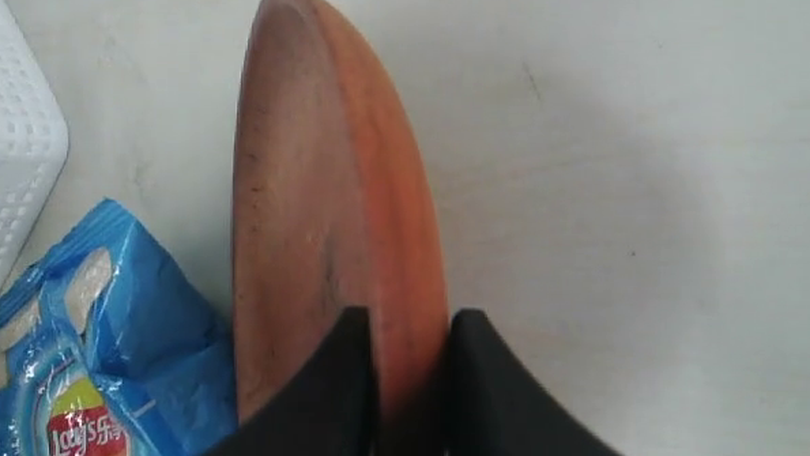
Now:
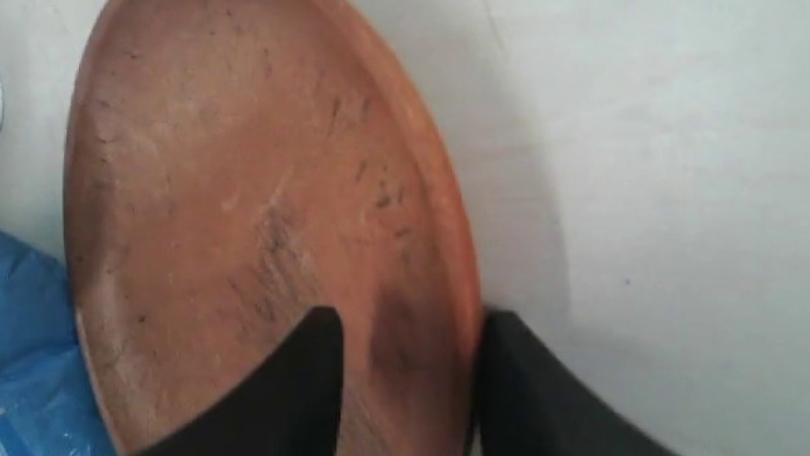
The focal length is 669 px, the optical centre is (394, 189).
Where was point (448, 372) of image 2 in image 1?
moved
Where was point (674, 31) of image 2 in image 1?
[658, 86]
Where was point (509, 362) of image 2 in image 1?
on the gripper
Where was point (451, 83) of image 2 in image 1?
[498, 121]
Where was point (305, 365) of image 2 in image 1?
on the gripper
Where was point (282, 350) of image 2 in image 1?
on the gripper
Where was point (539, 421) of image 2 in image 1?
on the gripper
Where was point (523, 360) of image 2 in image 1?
on the gripper
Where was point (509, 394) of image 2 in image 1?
on the gripper
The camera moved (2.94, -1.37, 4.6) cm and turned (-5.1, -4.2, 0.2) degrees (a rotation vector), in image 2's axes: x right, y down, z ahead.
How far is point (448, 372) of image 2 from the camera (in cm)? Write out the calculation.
Match in image 1: it moved, so can't triangulate
Depth by eye ≈ 11.8 cm
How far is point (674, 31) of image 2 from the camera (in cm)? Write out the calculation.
Match in image 1: (658, 86)
Lens distortion: small
Corrected for the turn = (658, 86) rotated by (5.1, 4.2, -0.2) degrees = (722, 18)
Parallax in x = 722 − 674 = 48 px
Pixels from centre = 722 − 394 = 328 px
Depth = (focal length × move right − pixels from centre × move ahead) / parallax = (669 × 2.94 − 328 × 4.6) / 48 = (1966.86 − 1508.8) / 48 = 458.06 / 48 = 9.5 cm
